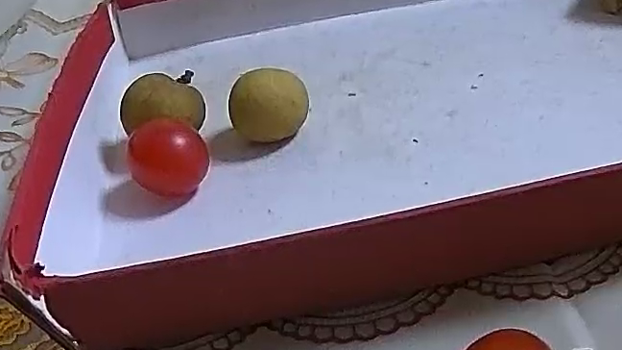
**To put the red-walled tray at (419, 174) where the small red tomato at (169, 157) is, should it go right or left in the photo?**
left

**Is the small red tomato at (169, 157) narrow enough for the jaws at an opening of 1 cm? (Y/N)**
N

